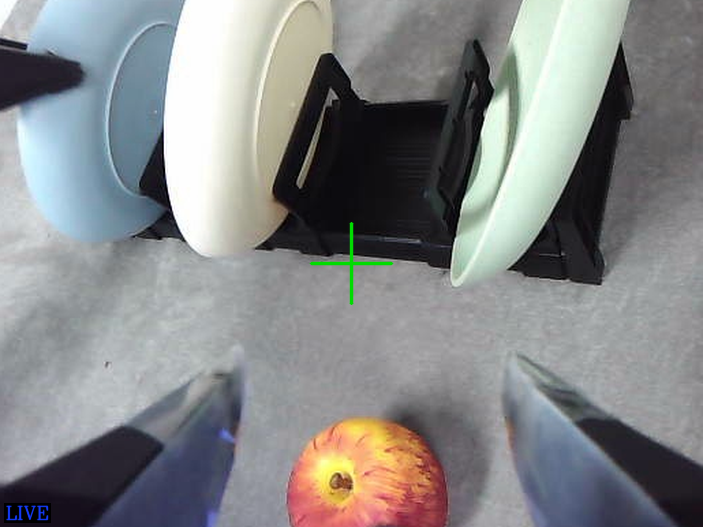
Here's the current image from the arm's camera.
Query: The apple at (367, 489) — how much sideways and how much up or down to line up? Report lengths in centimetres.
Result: Slide 0.3 centimeters left and 12.4 centimeters down.
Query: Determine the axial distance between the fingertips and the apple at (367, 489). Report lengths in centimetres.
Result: Around 10.0 centimeters to go.
